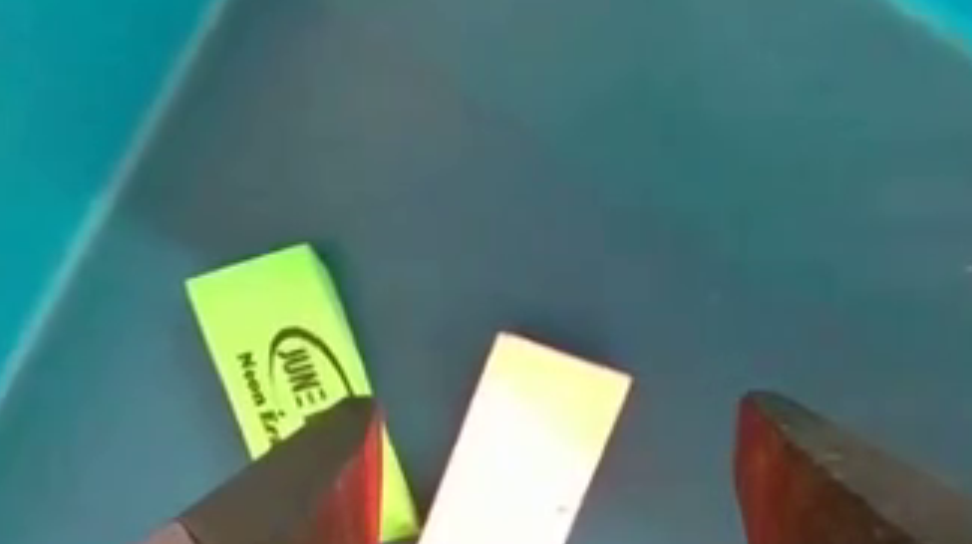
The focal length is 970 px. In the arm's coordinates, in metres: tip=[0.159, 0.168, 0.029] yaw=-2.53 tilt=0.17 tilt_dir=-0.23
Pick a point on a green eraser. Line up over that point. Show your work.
Green eraser: pixel (288, 378)
Spot straight below the gripper: (578, 330)
Offset right in the image ≈ -0.043 m
Offset up in the image ≈ -0.005 m
Image right, in the arm's axes = (cos(yaw), sin(yaw)) = (cos(-2.53), sin(-2.53)) = (-0.819, -0.574)
Image up, in the arm's axes = (-sin(yaw), cos(yaw)) = (0.574, -0.819)
Move = offset right × image right + offset up × image up = -0.043 × (-0.819, -0.574) + (-0.005) × (0.574, -0.819) = (0.032, 0.029) m
New position = tip + move = (0.159, 0.168) + (0.032, 0.029) = (0.191, 0.197) m
Length of the move = √(0.032² + 0.029²) = 0.043 m
Lined up before moving (within 0.02 m)? 0.043 ≥ 0.02, so no
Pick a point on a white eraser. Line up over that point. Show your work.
White eraser: pixel (509, 485)
Spot straight below the gripper: (578, 330)
Offset right in the image ≈ -0.010 m
Offset up in the image ≈ -0.023 m
Image right, in the arm's axes = (cos(yaw), sin(yaw)) = (cos(-2.53), sin(-2.53)) = (-0.819, -0.574)
Image up, in the arm's axes = (-sin(yaw), cos(yaw)) = (0.574, -0.819)
Move = offset right × image right + offset up × image up = -0.010 × (-0.819, -0.574) + (-0.023) × (0.574, -0.819) = (-0.005, 0.025) m
New position = tip + move = (0.159, 0.168) + (-0.005, 0.025) = (0.154, 0.193) m
Length of the move = √((-0.005)² + 0.025²) = 0.025 m
Lined up before moving (within 0.02 m)? 0.025 ≥ 0.02, so no
